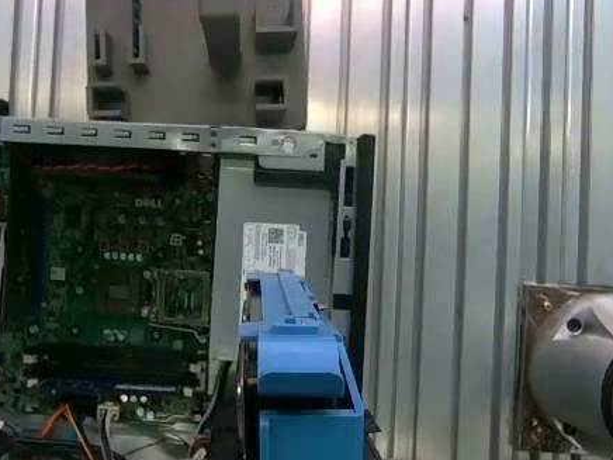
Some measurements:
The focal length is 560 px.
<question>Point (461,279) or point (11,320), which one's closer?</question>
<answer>Point (11,320)</answer>
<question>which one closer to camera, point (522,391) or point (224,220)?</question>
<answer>Point (224,220)</answer>
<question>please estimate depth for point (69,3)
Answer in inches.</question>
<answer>About 20.3 inches</answer>
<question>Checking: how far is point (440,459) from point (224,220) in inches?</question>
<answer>About 13.6 inches</answer>
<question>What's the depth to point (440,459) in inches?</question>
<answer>About 21.8 inches</answer>
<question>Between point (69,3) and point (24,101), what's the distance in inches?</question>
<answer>About 4.2 inches</answer>
